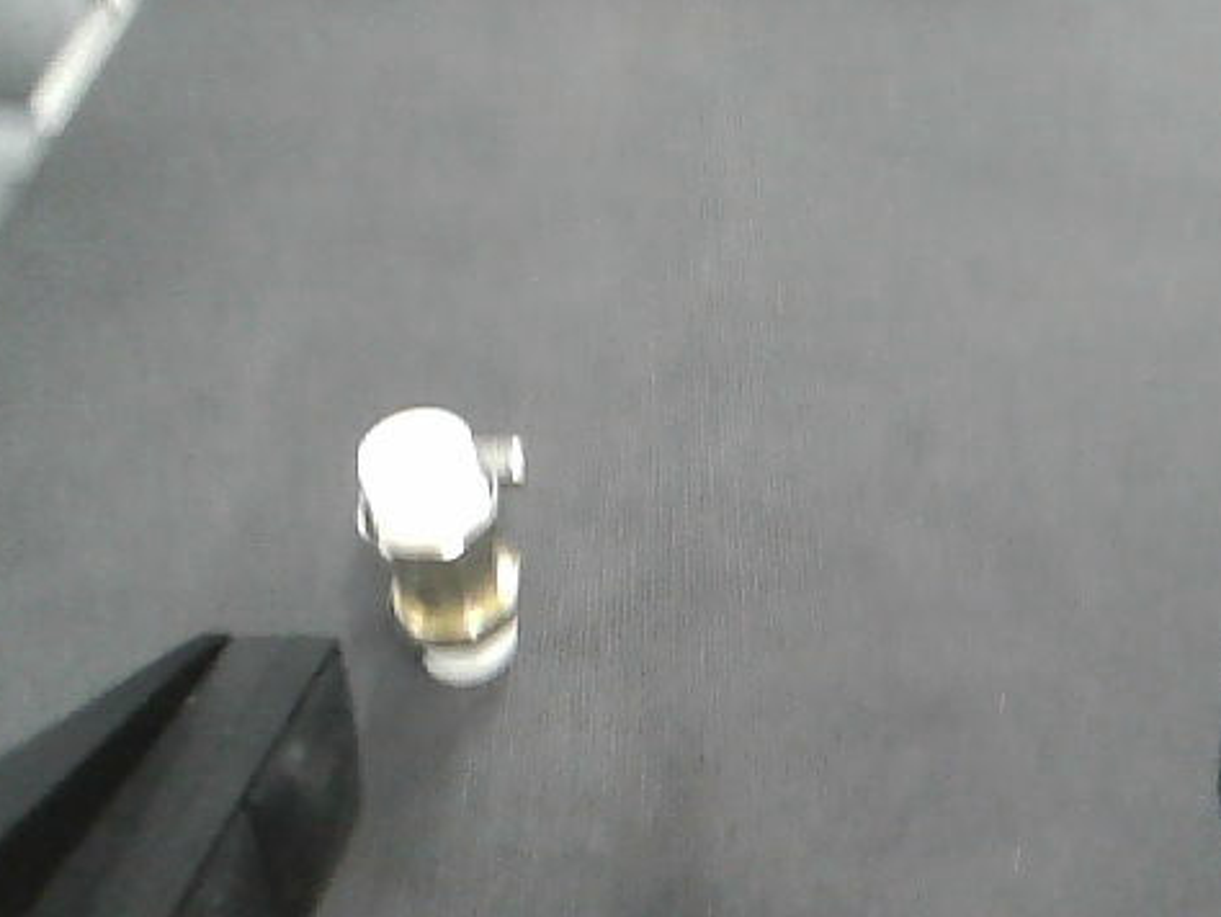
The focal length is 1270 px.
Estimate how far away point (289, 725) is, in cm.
10.2
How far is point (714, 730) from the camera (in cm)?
40.4
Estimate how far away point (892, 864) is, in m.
0.38
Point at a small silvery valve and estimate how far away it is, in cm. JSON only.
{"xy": [431, 475], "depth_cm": 35.8}
